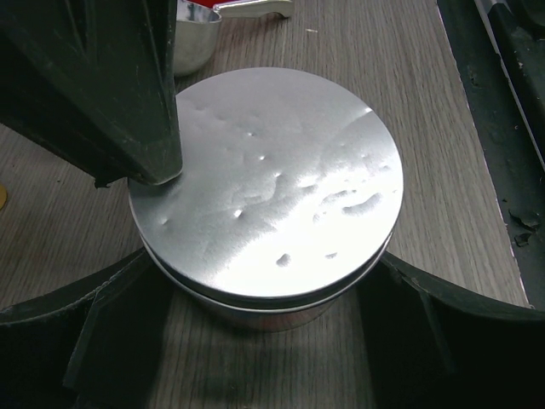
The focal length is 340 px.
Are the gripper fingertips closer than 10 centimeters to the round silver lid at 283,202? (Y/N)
Y
